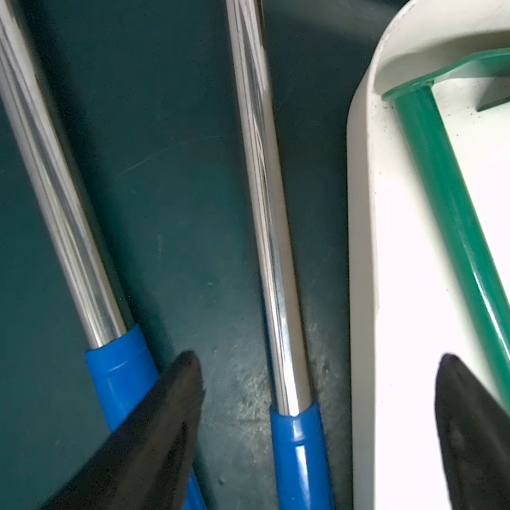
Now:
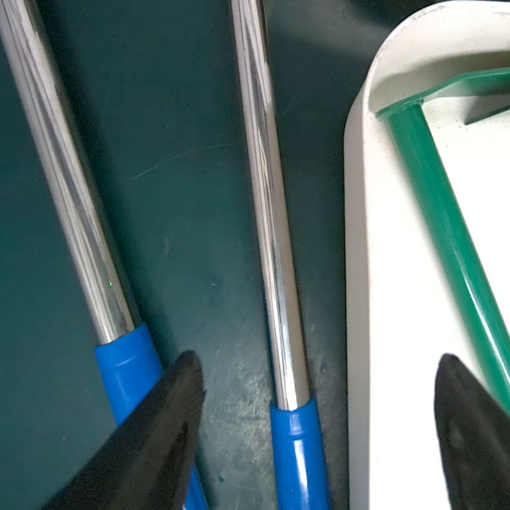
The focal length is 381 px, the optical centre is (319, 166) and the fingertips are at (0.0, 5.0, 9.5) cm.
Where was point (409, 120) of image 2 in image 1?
[418, 103]
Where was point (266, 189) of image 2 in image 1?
[262, 179]
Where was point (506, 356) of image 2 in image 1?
out of view
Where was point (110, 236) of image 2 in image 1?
[99, 234]
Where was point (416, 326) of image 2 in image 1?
[423, 325]
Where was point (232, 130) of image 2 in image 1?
[227, 119]
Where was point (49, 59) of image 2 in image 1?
[28, 46]
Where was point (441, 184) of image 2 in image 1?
[451, 172]
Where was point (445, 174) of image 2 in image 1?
[455, 161]
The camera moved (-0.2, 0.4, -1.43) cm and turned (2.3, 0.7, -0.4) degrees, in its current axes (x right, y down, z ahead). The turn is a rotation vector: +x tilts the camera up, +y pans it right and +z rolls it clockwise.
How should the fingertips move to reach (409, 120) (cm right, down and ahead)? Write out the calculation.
In image 1: (418, 103)
Lens distortion: small
With the camera's turn undone = (418, 103) rotated by (-2.3, -0.7, 0.4) degrees = (413, 119)
Parallax in x = 413 - 409 = 4 px, too small to triangulate
Estimated depth ≈ 21.9 cm
Right of the camera = (x - centre x) * depth / focal length = (409 - 319) * 21.9 / 381 = 5.2 cm
Down from the camera = (y - centre y) * depth / focal length = (120 - 166) * 21.9 / 381 = -2.6 cm
Offset = (right, down, depth) - fingertips = (5.2, -2.6, 21.9) - (0.0, 5.0, 9.5) = (5.2, -7.6, 12.4) cm
If I closed now, would that point be between the fingertips? no
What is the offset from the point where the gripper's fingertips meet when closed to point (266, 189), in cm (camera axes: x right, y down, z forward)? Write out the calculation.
In image 1: (262, 179)
Lens distortion: small
With the camera's turn undone = (262, 179) rotated by (-2.3, -0.7, 0.4) degrees = (257, 194)
Parallax in x = 257 - 266 = -9 px, too small to triangulate
Estimated depth ≈ 20.5 cm
Right of the camera = (x - centre x) * depth / focal length = (266 - 319) * 20.5 / 381 = -2.9 cm
Down from the camera = (y - centre y) * depth / focal length = (189 - 166) * 20.5 / 381 = 1.2 cm
Offset = (right, down, depth) - fingertips = (-2.9, 1.2, 20.5) - (0.0, 5.0, 9.5) = (-2.9, -3.8, 11.0) cm
If I closed now, would that point be between the fingertips? no
